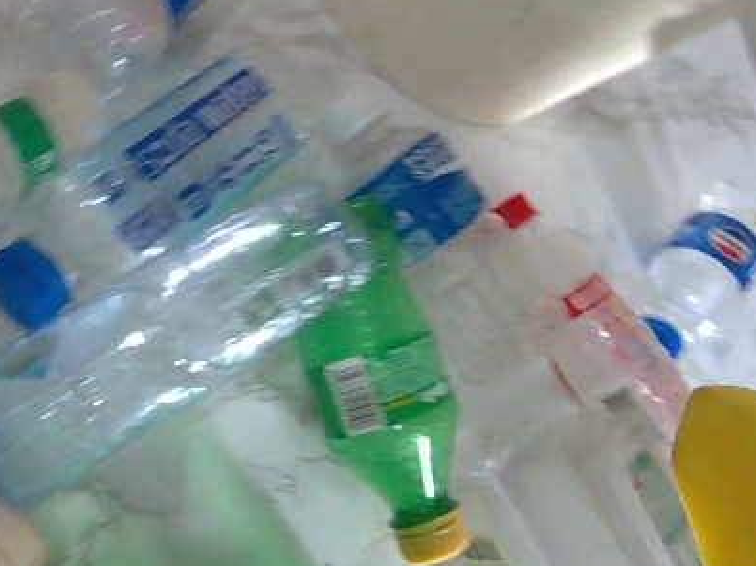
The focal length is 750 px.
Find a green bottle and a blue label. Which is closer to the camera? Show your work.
Green bottle: pixel (368, 352), depth ≈ 31.7 cm
Blue label: pixel (722, 238), depth ≈ 48.0 cm
Depths: 31.7 < 48.0
Answer: green bottle
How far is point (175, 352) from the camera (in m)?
0.28
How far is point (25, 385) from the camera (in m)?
0.26
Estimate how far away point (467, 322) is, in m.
0.42
